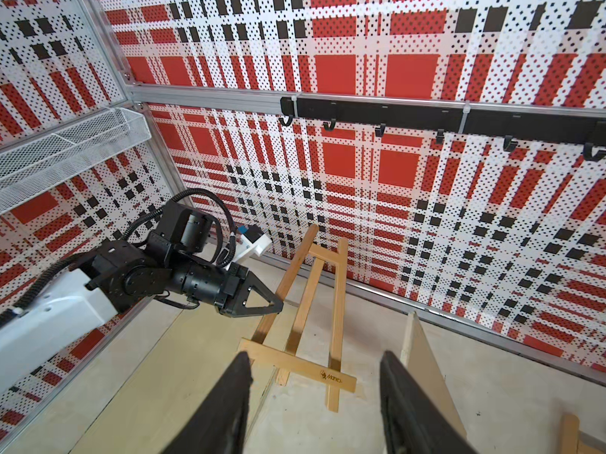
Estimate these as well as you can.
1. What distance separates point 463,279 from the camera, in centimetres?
Maybe 56.9 cm.
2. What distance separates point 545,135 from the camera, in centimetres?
Around 30.7 cm.
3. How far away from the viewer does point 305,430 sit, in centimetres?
I'd estimate 48.5 cm.
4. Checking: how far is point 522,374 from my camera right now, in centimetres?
Roughly 50.5 cm.
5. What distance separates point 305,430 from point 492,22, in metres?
It's about 0.654 m.
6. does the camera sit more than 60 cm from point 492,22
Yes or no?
No.
